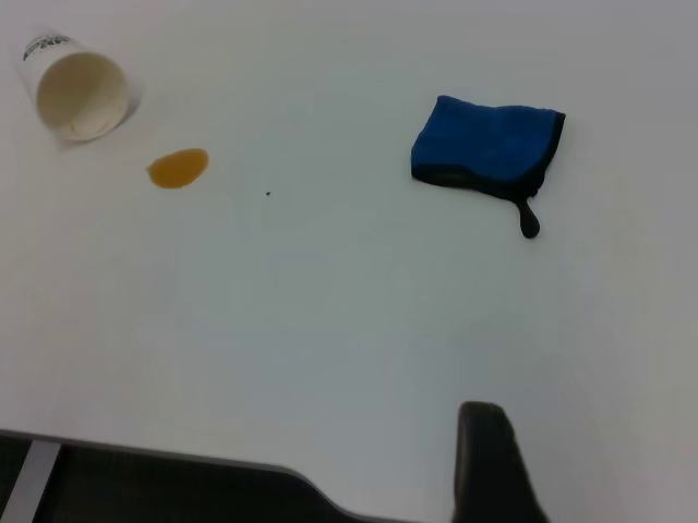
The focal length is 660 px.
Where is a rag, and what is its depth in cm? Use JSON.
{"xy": [488, 146], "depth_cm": 59.7}
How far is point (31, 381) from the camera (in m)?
0.523
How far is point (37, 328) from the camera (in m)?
0.548
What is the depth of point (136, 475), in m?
0.481
